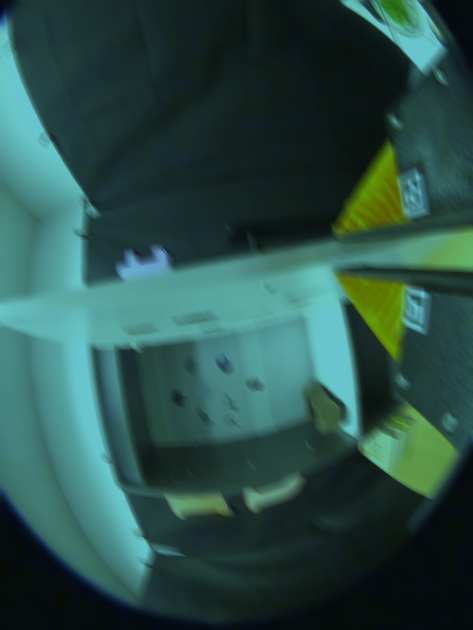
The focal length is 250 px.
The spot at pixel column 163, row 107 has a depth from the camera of 26.0 inches.
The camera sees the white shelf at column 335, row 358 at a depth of 21.2 inches.
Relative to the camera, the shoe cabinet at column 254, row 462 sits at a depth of 20.6 inches.
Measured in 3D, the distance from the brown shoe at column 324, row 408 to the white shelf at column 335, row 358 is 4.7 inches.
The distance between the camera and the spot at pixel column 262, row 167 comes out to 39.7 inches.
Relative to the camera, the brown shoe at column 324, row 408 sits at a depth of 20.2 inches.
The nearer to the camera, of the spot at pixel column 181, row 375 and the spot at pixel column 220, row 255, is the spot at pixel column 181, row 375.
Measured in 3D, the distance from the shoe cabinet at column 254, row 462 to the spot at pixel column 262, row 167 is 44.7 inches.
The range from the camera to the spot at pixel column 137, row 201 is 40.2 inches.
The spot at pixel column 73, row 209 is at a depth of 44.7 inches.
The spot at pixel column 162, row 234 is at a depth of 40.0 inches.
